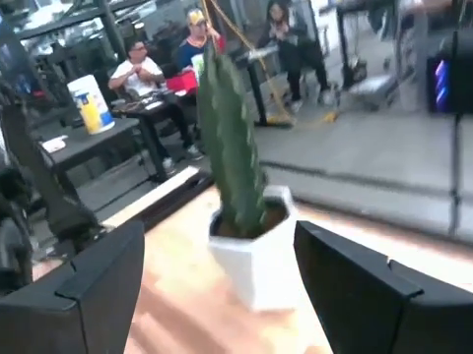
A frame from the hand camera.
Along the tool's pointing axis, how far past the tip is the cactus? roughly 290 mm
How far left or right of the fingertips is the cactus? right by 28 mm
